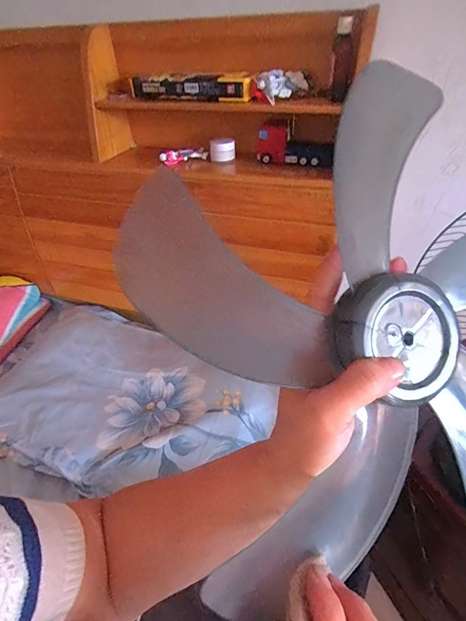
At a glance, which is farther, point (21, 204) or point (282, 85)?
point (21, 204)

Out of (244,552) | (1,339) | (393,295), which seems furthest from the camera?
(1,339)

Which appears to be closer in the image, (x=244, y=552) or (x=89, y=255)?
(x=244, y=552)

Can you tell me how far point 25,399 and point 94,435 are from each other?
19.0 cm

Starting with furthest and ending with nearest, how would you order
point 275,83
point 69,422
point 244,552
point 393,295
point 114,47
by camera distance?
point 114,47, point 69,422, point 275,83, point 393,295, point 244,552

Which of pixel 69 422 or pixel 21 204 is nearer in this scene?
pixel 69 422

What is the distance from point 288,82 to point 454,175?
1.265 feet

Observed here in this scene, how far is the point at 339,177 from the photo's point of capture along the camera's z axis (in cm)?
20.4

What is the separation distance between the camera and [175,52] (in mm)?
686

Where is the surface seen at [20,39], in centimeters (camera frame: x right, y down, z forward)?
(-55.2, -70.3, 89.8)

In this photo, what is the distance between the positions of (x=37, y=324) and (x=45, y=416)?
0.403 metres

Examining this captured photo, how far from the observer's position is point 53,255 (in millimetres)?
932

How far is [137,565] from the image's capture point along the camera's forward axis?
0.255 m

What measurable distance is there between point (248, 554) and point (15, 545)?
0.145 metres

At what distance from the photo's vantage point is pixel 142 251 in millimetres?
827

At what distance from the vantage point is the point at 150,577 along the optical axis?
0.258 m

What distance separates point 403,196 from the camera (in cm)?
75.3

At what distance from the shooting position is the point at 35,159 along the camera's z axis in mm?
820

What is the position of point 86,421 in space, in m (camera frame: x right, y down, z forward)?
(-0.289, 0.218, 0.679)

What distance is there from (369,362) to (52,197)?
87.1 centimetres

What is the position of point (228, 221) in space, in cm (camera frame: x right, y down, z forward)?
(-0.8, -17.9, 70.0)

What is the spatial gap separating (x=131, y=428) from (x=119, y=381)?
123 mm

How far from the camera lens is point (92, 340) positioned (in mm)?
831
